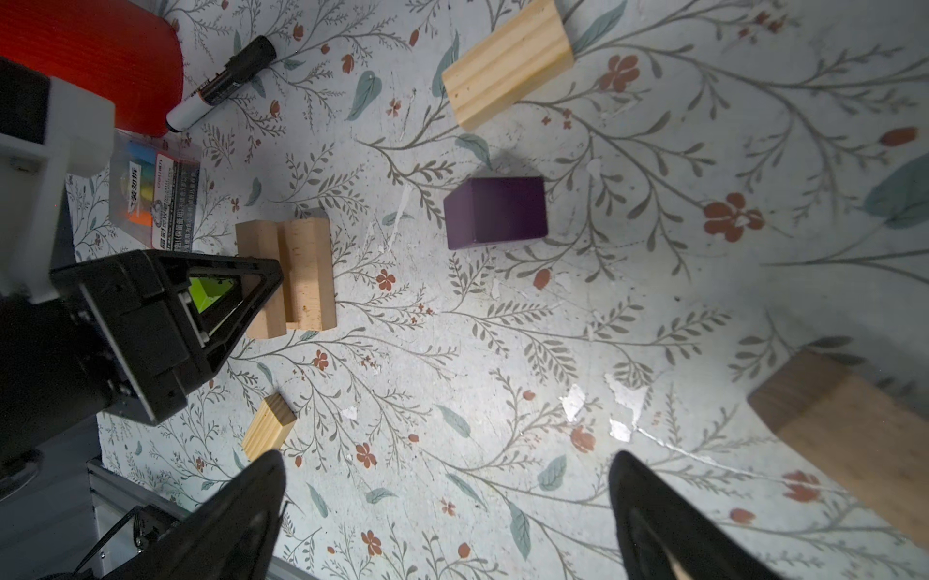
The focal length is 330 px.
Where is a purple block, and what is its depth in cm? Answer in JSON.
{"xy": [495, 210], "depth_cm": 15.8}
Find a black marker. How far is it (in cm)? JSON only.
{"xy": [221, 82], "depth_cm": 26.0}
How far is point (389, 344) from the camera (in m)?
0.221
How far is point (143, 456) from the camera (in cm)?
41.8
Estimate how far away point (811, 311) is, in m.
0.125
